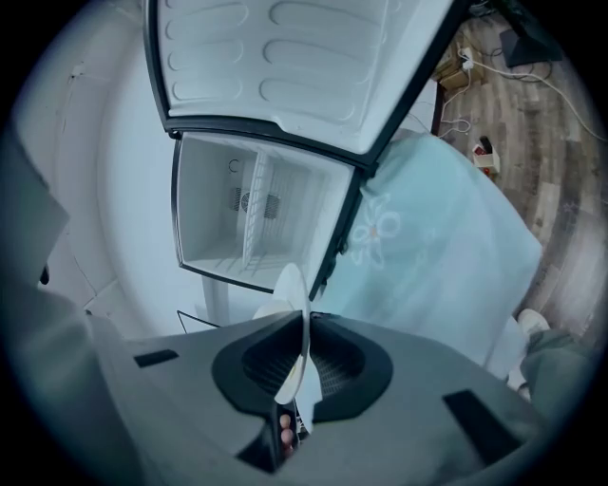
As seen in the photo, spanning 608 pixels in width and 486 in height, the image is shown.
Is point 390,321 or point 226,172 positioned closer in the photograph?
point 390,321

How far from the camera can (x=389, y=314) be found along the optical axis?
0.514ft

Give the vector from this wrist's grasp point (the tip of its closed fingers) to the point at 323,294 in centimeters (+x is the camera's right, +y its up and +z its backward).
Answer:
(6.2, -10.8, -30.7)

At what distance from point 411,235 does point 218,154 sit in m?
0.529

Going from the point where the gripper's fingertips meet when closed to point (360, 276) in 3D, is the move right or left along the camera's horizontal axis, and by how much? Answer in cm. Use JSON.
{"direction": "right", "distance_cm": 10.9}

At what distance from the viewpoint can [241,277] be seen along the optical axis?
15.57 inches

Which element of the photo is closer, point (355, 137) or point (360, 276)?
point (355, 137)

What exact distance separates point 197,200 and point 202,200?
0.025 m

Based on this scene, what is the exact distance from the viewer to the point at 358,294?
0.242m

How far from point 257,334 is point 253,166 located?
0.505 metres

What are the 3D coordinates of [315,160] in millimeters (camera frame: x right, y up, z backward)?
(24, 183, -301)

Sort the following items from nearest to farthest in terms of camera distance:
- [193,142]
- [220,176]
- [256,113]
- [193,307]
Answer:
1. [256,113]
2. [193,142]
3. [220,176]
4. [193,307]

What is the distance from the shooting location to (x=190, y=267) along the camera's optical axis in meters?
0.370

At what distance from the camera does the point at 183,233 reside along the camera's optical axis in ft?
1.100

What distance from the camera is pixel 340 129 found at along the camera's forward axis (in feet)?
0.606

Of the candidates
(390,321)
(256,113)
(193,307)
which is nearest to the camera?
(390,321)

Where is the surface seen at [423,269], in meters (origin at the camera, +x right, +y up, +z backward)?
(0.127, -0.030, -0.127)

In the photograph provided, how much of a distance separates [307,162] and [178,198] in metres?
0.347

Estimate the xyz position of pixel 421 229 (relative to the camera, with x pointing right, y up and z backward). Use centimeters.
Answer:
(13.5, 1.4, -14.0)

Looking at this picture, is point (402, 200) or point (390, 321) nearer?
point (390, 321)

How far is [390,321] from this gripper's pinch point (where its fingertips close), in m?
0.133

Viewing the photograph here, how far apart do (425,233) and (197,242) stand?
0.555 metres

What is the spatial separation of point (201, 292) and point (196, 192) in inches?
44.30

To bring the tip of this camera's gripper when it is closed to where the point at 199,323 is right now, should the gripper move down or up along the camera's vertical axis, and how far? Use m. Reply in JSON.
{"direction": "down", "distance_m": 0.711}

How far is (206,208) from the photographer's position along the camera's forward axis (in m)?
0.410

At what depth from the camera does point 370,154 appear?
21.7cm

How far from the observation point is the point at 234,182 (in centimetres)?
46.2
